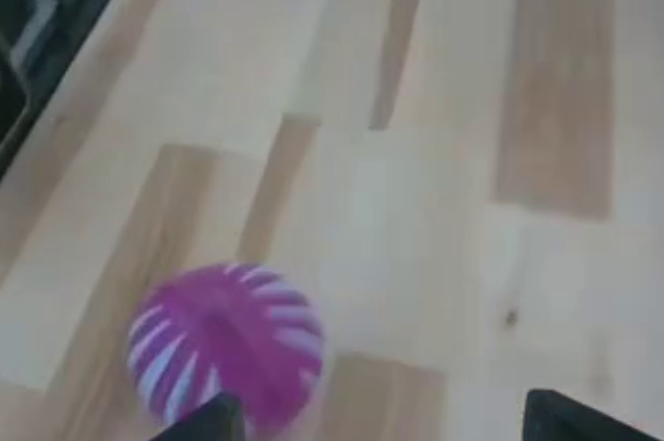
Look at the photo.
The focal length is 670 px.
From the wrist camera view, how far is the ball at pixel (227, 335) from the fingertips? Answer in centimeters. A rough figure will do.
Answer:
roughly 8 cm
